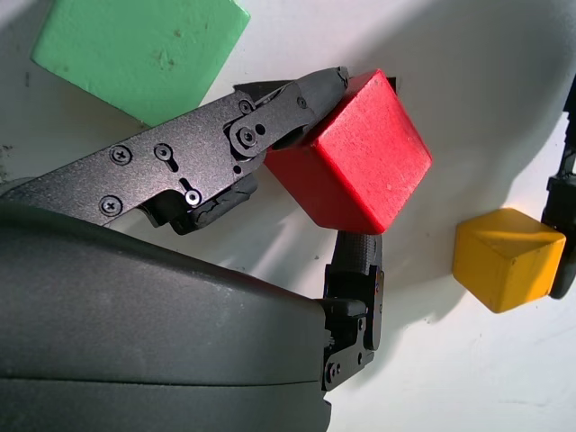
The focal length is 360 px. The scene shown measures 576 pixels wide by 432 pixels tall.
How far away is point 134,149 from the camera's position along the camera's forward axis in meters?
0.07

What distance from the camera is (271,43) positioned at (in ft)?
0.53

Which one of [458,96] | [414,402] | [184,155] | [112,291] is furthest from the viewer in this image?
[414,402]

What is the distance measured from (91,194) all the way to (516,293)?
0.25 metres

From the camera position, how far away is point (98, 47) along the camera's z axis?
0.10m

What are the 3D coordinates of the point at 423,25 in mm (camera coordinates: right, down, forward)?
(65, -97, 178)

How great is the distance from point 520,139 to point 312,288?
170 millimetres

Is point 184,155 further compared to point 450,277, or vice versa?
point 450,277

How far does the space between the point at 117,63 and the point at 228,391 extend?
9.8cm

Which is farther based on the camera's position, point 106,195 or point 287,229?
point 287,229

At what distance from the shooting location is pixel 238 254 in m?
0.21

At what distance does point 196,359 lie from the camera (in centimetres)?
6.1

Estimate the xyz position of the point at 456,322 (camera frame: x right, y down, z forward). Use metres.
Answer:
(0.141, 0.093, 0.309)

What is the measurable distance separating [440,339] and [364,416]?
10.4cm

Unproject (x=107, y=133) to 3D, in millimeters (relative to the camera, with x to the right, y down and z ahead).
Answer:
(-85, -37, 158)

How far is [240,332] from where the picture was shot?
6.9 cm

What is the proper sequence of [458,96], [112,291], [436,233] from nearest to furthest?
[112,291]
[458,96]
[436,233]

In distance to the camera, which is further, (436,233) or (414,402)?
(414,402)

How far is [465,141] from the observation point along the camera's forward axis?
0.22m

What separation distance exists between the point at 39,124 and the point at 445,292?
28.4cm

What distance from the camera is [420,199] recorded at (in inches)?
9.09

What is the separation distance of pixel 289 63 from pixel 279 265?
0.12 meters

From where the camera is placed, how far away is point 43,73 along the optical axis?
14.1cm
